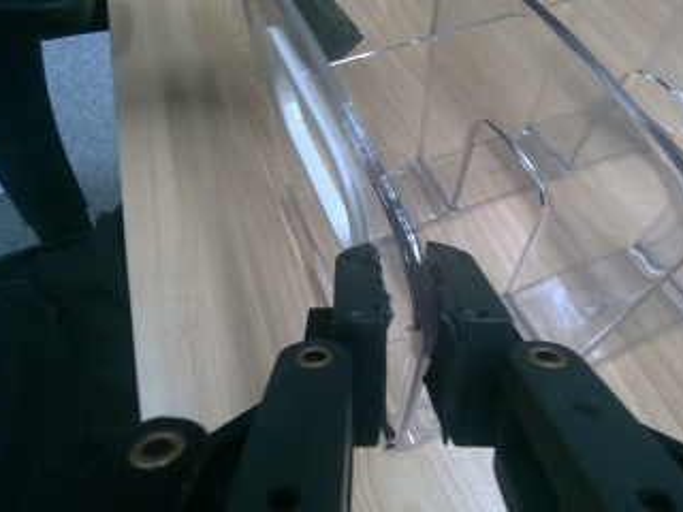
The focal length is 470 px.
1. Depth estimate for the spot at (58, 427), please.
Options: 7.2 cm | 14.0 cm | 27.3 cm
27.3 cm
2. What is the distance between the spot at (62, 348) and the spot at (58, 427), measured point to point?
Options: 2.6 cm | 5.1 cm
5.1 cm
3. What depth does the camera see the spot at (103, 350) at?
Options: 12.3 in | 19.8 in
12.3 in
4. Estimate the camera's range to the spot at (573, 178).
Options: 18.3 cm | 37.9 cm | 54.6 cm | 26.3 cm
26.3 cm
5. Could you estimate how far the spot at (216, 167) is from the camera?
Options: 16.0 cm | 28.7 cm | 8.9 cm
28.7 cm
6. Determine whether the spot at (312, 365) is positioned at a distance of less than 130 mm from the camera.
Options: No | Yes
Yes
